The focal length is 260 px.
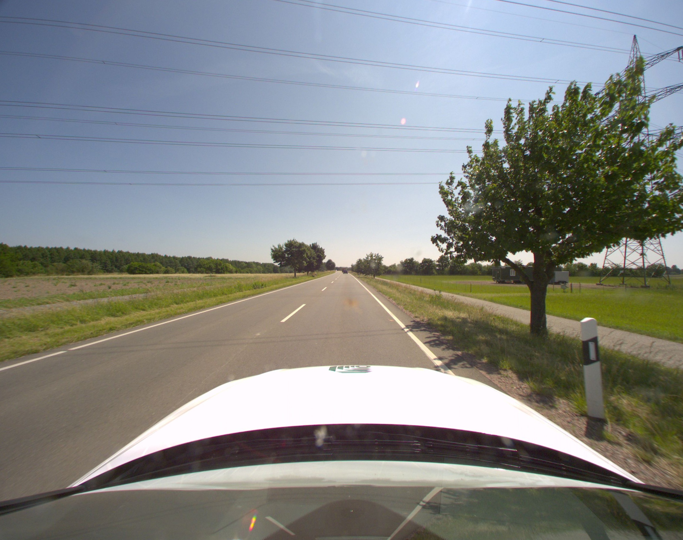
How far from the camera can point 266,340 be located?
5.75m

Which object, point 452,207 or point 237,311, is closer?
point 452,207

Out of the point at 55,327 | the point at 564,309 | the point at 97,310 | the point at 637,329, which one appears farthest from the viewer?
the point at 564,309

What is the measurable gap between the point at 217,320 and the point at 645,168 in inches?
468

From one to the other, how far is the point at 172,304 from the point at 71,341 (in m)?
6.21

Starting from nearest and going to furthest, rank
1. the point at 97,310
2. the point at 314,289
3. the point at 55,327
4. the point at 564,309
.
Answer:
the point at 55,327
the point at 97,310
the point at 564,309
the point at 314,289

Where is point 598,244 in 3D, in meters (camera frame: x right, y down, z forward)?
(6.70, -0.63, 6.78)

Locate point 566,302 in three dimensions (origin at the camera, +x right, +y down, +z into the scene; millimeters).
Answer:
(16502, 2490, 19118)

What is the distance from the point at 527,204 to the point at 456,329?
152 inches

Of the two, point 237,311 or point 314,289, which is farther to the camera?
point 314,289

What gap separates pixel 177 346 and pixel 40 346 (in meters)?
2.90

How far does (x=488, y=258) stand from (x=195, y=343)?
25.4 ft

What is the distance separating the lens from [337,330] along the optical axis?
656 cm

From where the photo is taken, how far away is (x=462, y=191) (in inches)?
266

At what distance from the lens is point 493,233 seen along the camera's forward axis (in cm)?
578

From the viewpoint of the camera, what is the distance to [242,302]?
12872mm

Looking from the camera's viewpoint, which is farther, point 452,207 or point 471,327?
point 452,207

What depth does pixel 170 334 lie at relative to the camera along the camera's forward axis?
6248 mm

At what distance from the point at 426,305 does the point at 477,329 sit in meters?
4.45

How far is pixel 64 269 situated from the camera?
78.8m

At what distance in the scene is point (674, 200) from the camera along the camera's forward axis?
17.0 ft

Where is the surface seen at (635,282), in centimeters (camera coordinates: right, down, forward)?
(5082, 240, 4490)

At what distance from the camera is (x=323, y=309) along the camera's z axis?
33.4 feet
